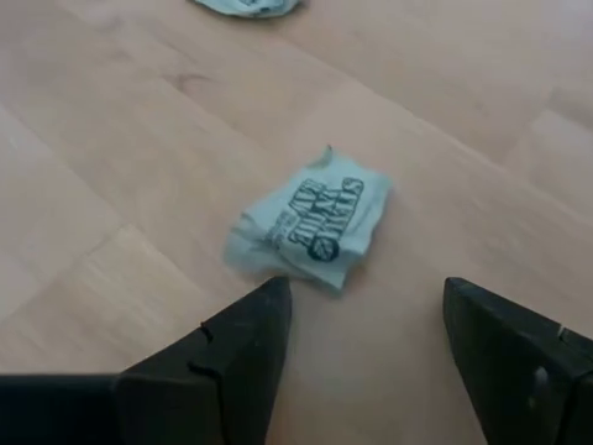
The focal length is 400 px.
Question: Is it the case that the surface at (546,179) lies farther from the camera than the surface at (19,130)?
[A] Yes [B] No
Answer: B

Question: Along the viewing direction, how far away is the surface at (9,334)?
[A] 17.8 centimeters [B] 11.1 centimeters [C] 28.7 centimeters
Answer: B

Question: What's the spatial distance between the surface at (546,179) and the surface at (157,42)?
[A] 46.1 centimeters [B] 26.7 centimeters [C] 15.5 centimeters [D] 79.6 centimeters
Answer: C

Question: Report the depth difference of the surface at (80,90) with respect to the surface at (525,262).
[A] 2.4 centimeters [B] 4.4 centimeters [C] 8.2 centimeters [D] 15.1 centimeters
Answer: B

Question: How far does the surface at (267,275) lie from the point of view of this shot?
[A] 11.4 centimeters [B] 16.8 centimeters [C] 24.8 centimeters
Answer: A

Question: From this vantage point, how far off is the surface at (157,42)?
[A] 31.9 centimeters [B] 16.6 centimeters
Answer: B

